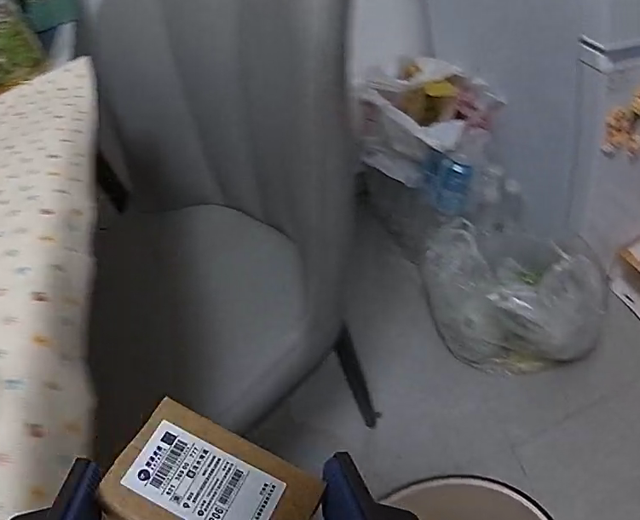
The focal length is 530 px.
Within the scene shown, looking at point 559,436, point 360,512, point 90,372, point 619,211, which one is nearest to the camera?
point 360,512

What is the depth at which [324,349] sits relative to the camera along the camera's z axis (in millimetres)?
621

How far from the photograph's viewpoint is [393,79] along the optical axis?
112.2 centimetres

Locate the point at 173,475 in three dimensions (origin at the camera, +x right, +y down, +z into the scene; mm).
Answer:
(-30, 45, 100)

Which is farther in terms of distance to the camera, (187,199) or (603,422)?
(603,422)

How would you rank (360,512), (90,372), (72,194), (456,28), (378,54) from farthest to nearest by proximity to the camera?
(378,54)
(456,28)
(90,372)
(72,194)
(360,512)

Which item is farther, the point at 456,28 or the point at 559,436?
the point at 456,28

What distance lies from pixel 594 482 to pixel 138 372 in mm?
806

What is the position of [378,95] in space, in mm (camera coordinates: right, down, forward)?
(140, -363, 1124)

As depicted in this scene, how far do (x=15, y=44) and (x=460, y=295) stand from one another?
0.826 metres

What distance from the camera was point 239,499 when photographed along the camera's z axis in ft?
0.330

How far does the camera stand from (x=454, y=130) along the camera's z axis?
3.258 ft

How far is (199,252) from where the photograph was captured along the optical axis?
2.387 ft

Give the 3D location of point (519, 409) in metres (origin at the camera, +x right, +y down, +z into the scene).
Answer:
(0.398, 0.271, 0.939)

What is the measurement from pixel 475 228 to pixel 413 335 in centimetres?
27.5

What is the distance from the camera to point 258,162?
0.697 m

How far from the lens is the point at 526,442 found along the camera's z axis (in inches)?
34.99

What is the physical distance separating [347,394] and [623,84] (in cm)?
78.9

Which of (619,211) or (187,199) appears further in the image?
(619,211)

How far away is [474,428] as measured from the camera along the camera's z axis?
0.929m

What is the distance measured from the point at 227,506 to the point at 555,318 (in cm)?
87.6

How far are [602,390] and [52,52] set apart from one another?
1149 millimetres

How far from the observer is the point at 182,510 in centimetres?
9.4
